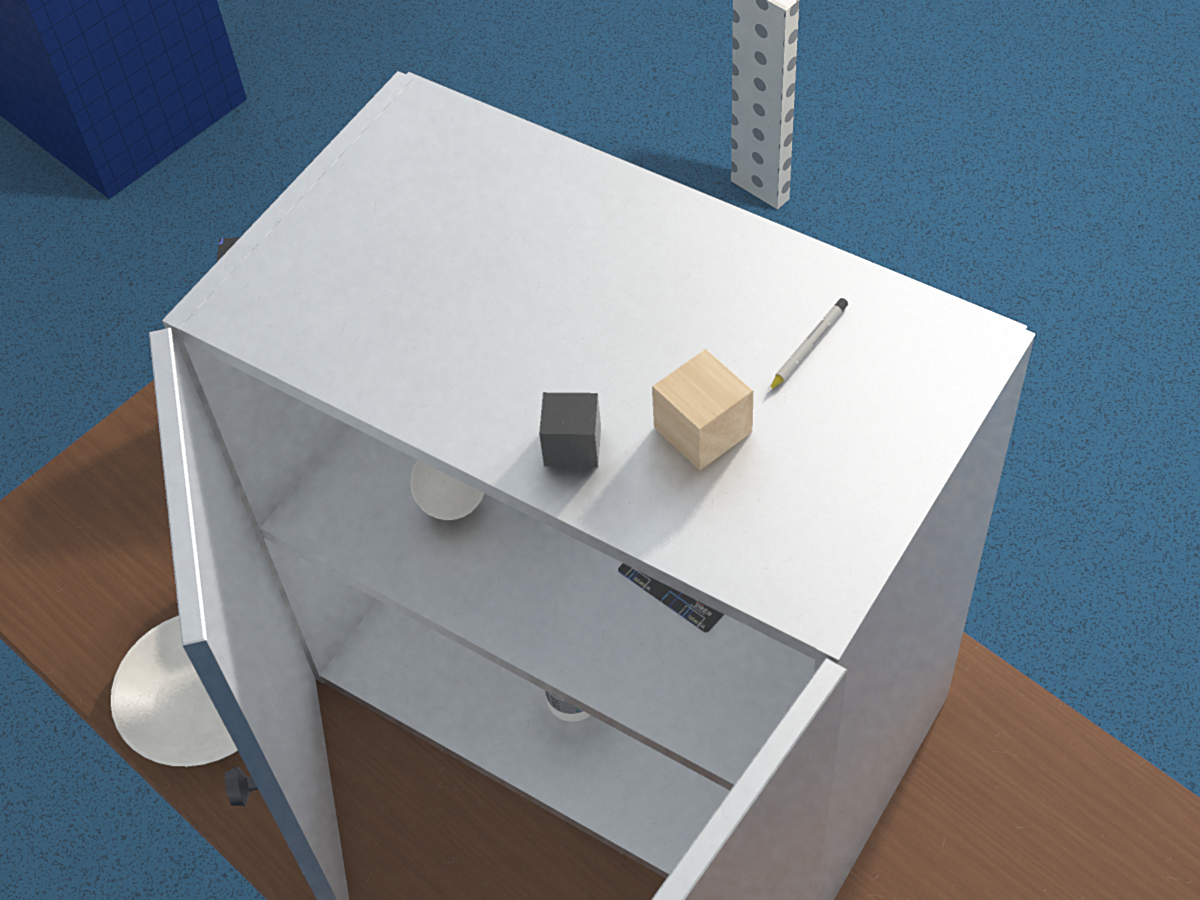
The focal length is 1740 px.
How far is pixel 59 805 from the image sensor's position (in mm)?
2492

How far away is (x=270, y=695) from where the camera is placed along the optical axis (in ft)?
4.008

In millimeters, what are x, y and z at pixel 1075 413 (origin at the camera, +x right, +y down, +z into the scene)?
(762, -59, 2783)

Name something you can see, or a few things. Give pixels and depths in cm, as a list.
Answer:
- block (570, 429): 102.6 cm

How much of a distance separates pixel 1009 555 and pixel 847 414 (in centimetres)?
165.6

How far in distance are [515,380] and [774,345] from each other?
6.50 inches

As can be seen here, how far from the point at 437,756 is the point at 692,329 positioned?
1.826 feet

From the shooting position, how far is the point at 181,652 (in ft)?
5.128

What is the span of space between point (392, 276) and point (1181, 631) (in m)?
1.761

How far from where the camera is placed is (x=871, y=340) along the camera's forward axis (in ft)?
3.592

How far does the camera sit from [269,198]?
3.150 metres

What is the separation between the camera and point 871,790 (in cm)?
132.4

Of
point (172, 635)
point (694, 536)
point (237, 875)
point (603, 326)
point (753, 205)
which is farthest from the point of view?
point (753, 205)

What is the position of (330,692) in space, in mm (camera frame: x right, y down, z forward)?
(-239, 215, 1540)

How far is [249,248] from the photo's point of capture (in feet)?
3.831

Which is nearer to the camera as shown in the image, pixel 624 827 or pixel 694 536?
pixel 694 536

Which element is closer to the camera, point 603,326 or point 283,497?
point 603,326

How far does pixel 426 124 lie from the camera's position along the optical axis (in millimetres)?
1226
